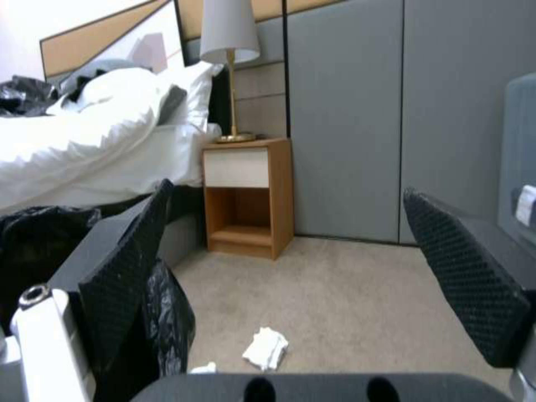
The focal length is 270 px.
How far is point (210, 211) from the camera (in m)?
1.429
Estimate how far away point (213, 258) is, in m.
1.374
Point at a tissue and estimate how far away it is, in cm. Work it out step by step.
Location: (266, 348)
Edges: (256, 367), (277, 332)
Apparent size = sqrt((277 - 256)**2 + (367 - 332)**2) = 41 px
Real size ~ 10.8 cm
Depth = focal length * real size / apparent size = 270 * 10.8 / 41 = 71.1 cm
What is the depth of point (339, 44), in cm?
130.9
